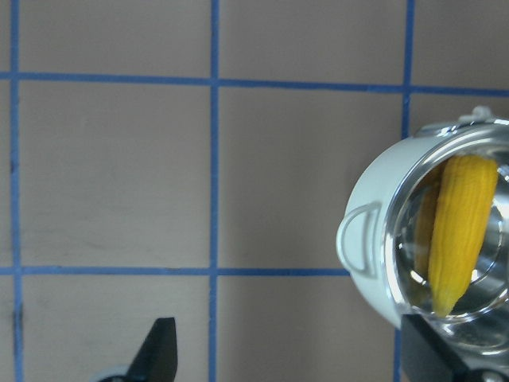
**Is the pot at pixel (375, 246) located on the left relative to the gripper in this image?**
no

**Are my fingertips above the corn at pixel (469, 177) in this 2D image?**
no

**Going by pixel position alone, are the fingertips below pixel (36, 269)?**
yes

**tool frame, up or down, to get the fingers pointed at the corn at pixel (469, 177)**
up

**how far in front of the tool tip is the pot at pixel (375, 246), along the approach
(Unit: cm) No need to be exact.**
18 cm

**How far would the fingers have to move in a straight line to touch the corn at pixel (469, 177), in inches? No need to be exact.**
12 in

